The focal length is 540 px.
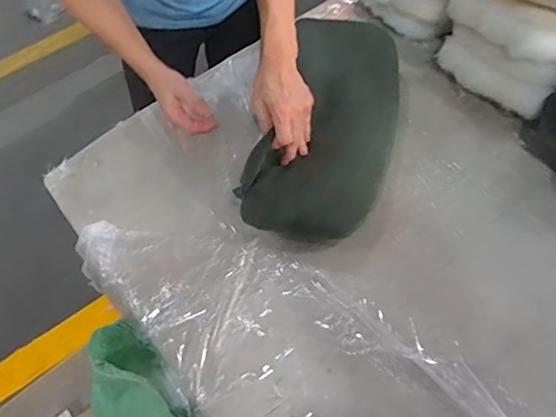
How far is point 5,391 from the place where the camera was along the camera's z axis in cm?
153.8

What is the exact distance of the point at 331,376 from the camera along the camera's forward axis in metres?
0.712

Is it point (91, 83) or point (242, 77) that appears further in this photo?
point (91, 83)

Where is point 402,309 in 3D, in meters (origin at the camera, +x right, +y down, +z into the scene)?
(0.177, 0.143, 0.765)

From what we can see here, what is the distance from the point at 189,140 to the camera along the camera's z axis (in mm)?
959

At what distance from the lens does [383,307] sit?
0.767 m

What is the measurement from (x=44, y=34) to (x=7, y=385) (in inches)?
61.20

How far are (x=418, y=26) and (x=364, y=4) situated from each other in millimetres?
136

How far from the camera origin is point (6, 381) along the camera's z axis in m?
1.545

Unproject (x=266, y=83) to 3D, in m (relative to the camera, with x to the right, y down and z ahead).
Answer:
(-0.017, -0.187, 0.804)

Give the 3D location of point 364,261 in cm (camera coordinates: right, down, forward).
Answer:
(12.9, 8.0, 80.5)

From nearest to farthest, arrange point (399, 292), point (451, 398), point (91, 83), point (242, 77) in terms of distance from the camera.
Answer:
1. point (451, 398)
2. point (399, 292)
3. point (242, 77)
4. point (91, 83)

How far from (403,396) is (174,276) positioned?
372 millimetres

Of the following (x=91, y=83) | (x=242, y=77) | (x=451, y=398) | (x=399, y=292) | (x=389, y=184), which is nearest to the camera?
(x=451, y=398)

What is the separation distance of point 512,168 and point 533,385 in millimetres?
350

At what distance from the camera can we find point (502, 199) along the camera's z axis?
84.0 centimetres

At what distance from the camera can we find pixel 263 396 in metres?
0.708

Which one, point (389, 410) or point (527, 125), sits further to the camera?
point (527, 125)

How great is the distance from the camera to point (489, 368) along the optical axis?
2.337 ft

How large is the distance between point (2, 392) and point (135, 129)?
3.288 ft

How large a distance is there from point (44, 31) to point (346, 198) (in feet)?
6.756

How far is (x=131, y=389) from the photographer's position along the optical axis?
79.4 cm

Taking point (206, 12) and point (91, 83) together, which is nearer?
point (206, 12)
